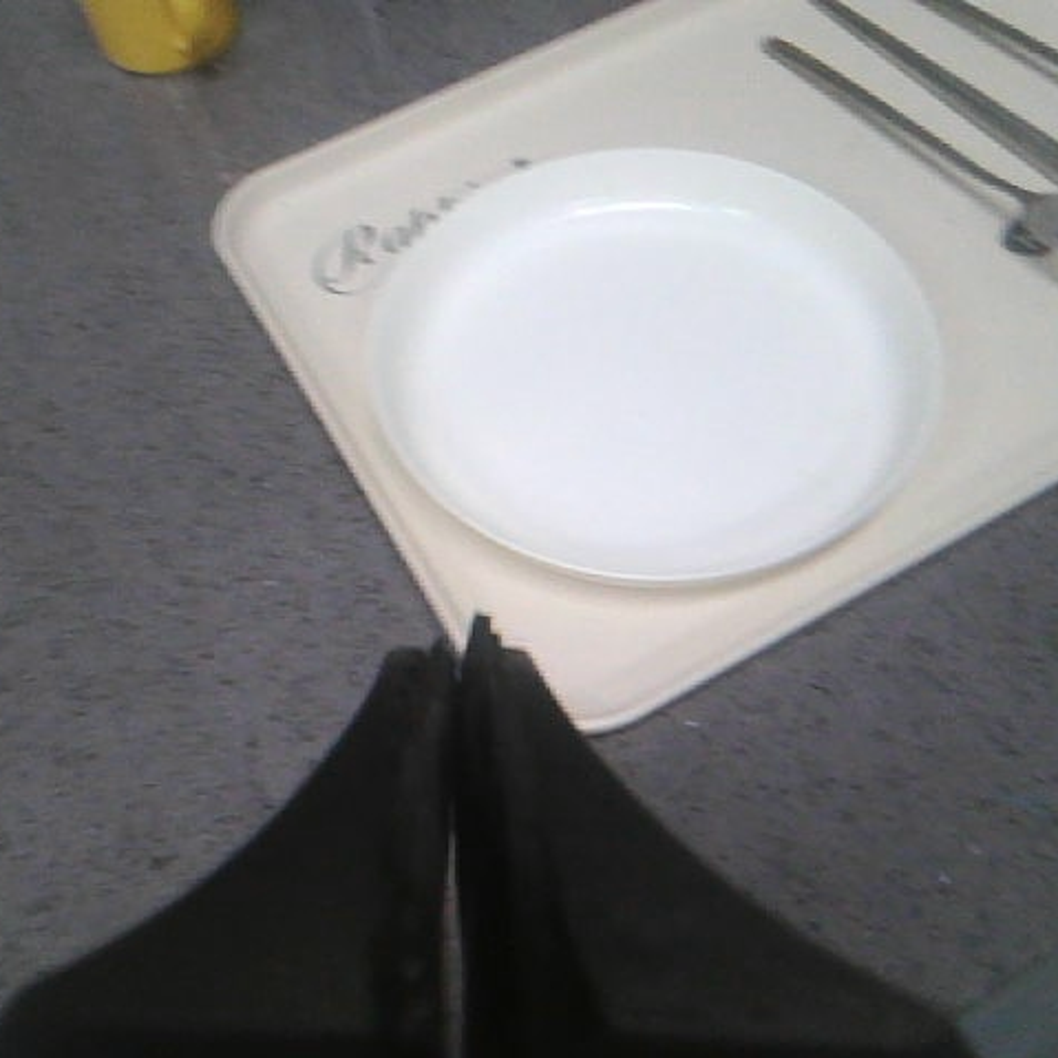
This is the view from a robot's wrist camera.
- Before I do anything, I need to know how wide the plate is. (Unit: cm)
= 18.6
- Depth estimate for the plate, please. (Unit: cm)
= 37.9
